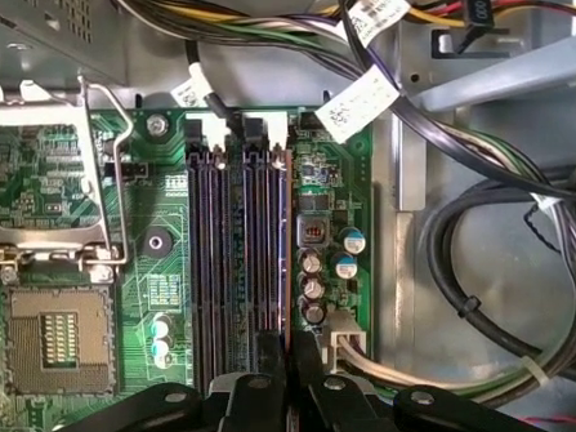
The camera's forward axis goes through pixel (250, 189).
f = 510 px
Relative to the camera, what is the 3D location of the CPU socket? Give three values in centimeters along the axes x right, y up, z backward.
-7.4, -5.7, -19.2
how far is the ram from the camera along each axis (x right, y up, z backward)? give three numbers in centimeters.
1.2, -2.0, -17.9
